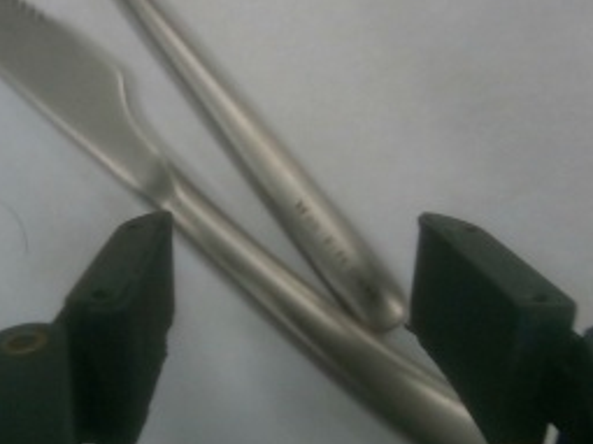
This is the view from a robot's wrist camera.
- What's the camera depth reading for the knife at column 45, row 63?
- The camera is 0.130 metres from the knife at column 45, row 63.
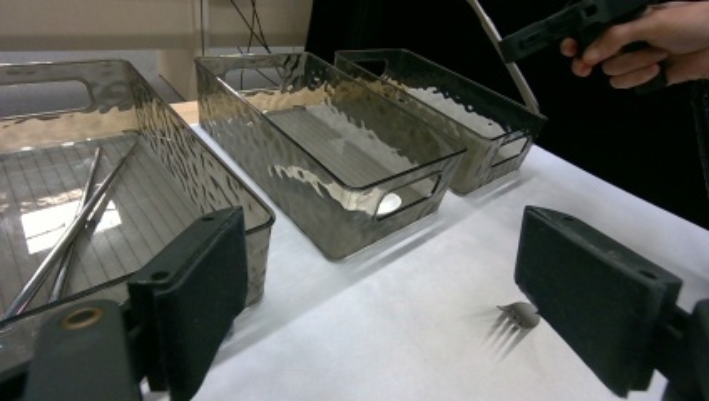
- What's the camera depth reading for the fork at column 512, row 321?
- The camera is 0.288 metres from the fork at column 512, row 321.
